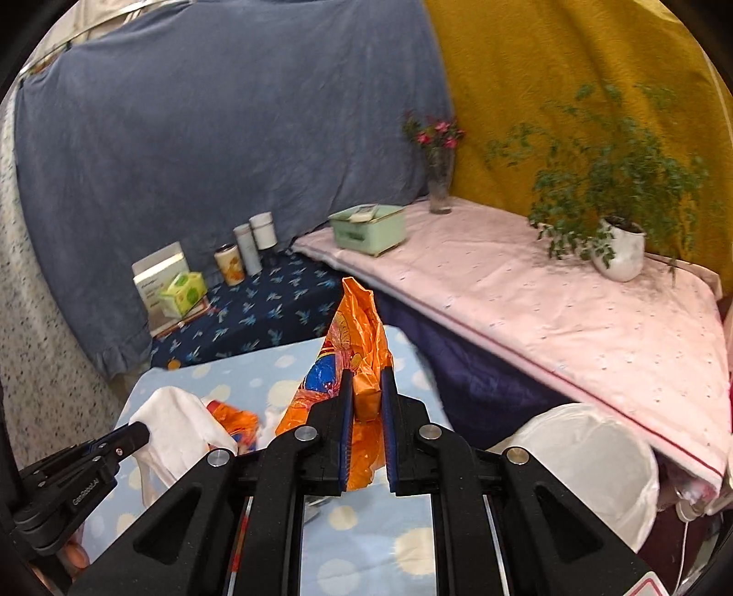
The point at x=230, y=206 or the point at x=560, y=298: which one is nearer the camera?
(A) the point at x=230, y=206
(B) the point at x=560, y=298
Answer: B
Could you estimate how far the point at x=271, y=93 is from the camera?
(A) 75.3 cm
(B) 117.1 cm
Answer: A
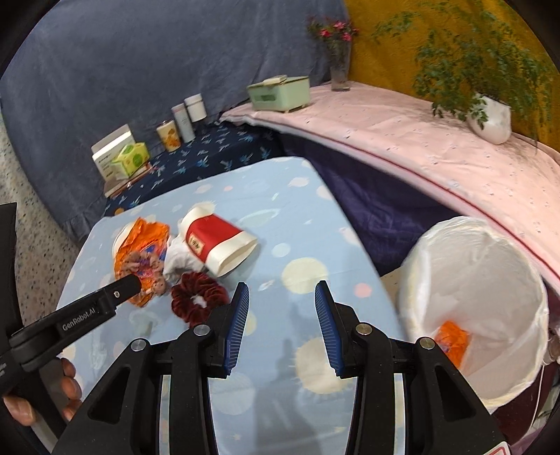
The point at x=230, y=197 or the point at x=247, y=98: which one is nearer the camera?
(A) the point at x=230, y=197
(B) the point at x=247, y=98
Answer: A
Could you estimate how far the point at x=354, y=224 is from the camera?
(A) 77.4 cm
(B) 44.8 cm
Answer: A
